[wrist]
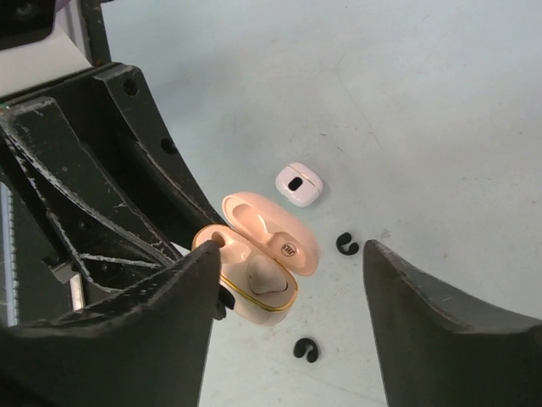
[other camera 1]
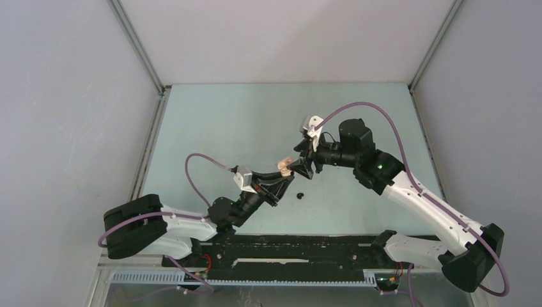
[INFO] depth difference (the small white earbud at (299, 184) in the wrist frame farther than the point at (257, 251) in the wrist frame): 272 millimeters
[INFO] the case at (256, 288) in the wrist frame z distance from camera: 160 millimeters
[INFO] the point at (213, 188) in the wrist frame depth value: 459 millimeters
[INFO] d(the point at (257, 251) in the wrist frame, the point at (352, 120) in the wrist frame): 365 millimeters
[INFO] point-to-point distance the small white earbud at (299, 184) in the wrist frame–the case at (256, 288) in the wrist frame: 283 millimeters
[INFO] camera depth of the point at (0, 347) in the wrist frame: 44 millimeters
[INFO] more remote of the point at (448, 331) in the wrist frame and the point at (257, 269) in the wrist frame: The point at (257, 269) in the wrist frame
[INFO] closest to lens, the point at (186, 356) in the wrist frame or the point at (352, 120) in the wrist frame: The point at (186, 356) in the wrist frame
